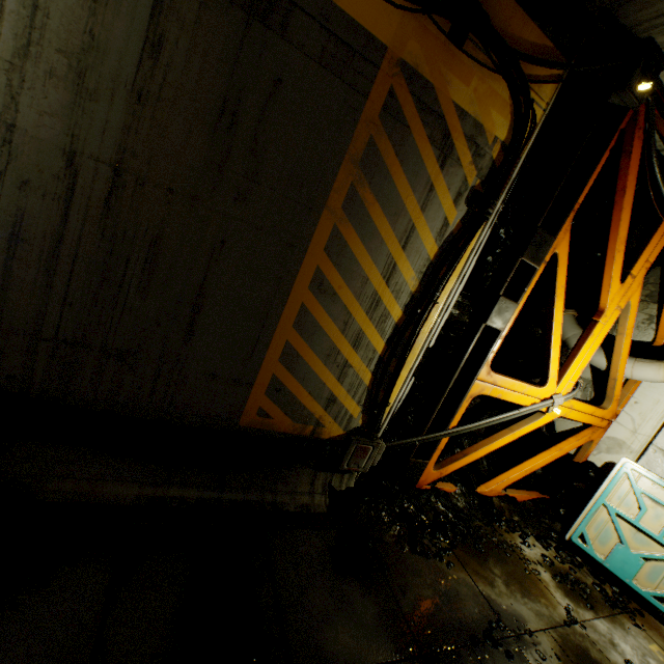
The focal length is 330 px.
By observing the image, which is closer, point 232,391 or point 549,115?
point 232,391

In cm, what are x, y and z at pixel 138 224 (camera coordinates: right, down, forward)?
(-180, -100, 308)

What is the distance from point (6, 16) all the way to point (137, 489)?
4315 mm

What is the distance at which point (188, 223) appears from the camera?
3.21 metres

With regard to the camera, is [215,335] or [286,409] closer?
[215,335]

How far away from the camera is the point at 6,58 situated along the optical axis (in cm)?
244

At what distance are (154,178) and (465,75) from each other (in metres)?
3.39

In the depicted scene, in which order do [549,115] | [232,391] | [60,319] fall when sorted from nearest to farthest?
1. [60,319]
2. [232,391]
3. [549,115]

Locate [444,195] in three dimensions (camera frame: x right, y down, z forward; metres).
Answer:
(1.36, -1.65, 4.01)

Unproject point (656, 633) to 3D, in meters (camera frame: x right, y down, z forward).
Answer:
(5.14, 4.78, 5.26)

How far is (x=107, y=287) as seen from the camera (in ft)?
10.4

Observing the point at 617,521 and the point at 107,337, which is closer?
the point at 107,337

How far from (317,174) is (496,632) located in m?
5.77

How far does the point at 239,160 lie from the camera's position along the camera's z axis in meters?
3.16

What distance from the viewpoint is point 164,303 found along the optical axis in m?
3.40

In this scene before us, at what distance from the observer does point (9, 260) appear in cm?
287

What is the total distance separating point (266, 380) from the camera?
13.5ft

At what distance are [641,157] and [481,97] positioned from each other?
13.5ft

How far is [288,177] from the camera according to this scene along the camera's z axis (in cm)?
336

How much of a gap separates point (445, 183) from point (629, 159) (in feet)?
10.4

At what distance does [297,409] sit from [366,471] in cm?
163

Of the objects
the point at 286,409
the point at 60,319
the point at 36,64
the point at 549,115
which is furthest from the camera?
the point at 549,115

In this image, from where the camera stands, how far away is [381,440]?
5.12m
